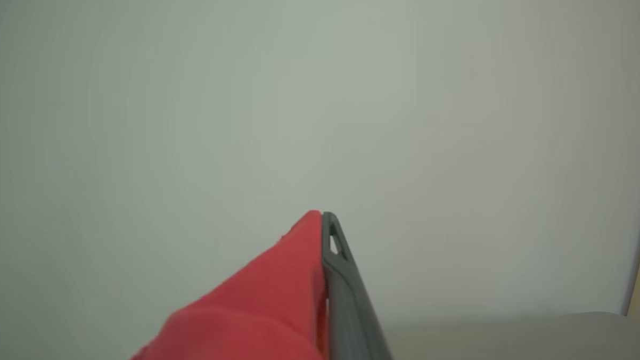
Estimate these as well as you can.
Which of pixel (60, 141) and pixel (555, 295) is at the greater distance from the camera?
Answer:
Pixel (555, 295).
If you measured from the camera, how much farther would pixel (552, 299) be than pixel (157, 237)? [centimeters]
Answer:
17.9 centimeters.
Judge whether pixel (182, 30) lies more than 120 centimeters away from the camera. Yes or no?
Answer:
No.
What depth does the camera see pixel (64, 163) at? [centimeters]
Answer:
55.2 centimeters.
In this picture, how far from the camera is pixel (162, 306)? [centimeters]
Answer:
59.0 centimeters.
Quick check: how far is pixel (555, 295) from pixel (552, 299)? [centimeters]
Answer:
1.4 centimeters.
